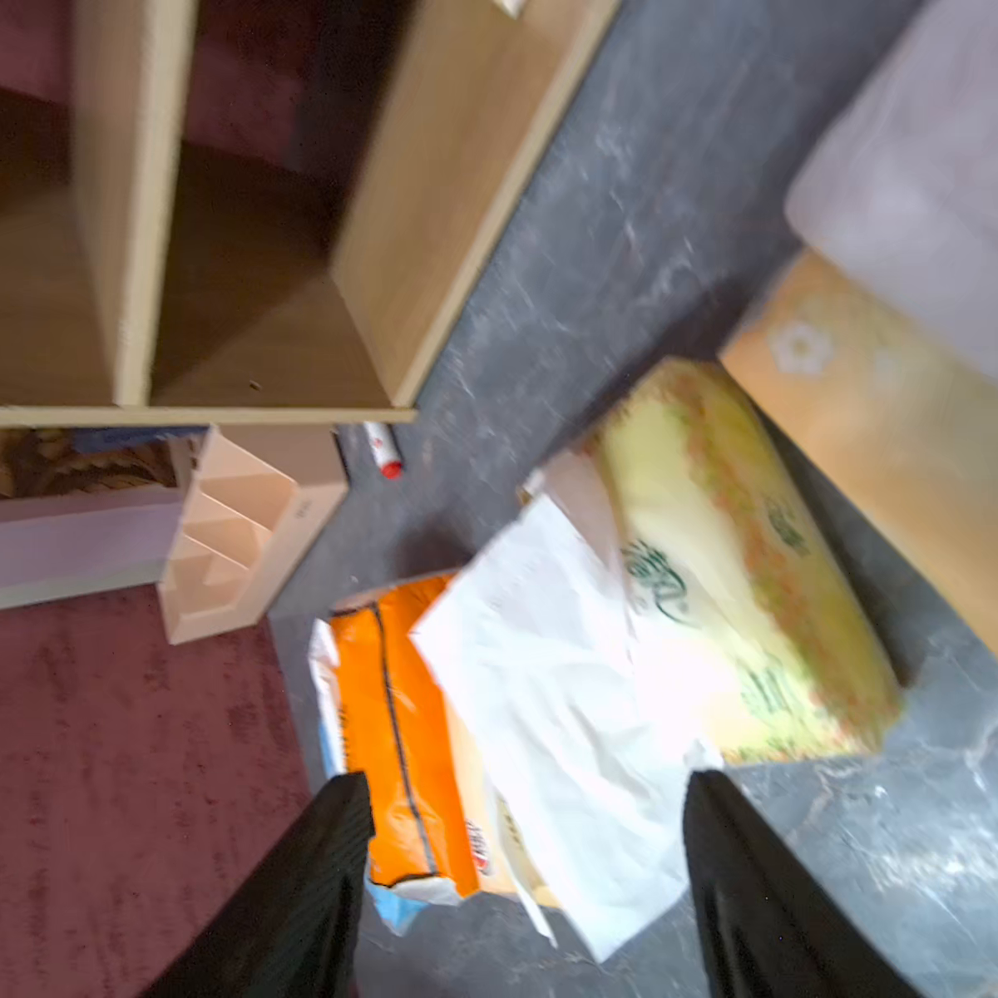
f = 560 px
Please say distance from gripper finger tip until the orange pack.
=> 21.7 centimeters.
